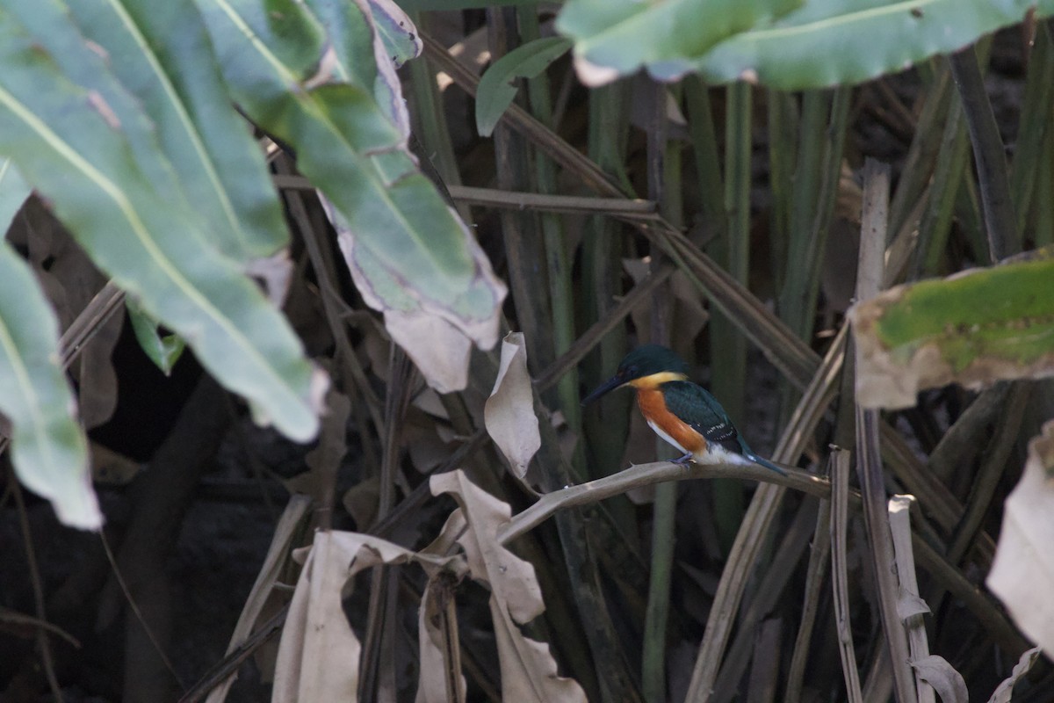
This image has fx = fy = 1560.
> The spot at (x=182, y=242) further away than the american pygmy kingfisher at (x=681, y=408)?
1) No
2) Yes
1
> what is distance of the green stalk at (x=738, y=269) to the camera
1) 92.5 cm
2) 195.8 cm
3) 43.7 cm
4) 414.4 cm
1
> What is the depth value of the dry brown leaf at (x=68, y=301)?
1) 94.7 cm
2) 436.0 cm
3) 935.8 cm
4) 203.2 cm
1
> Say whether the spot at (x=1014, y=559) sits closer to the lens than the thin twig at (x=649, y=477) does.
1) No
2) Yes
2
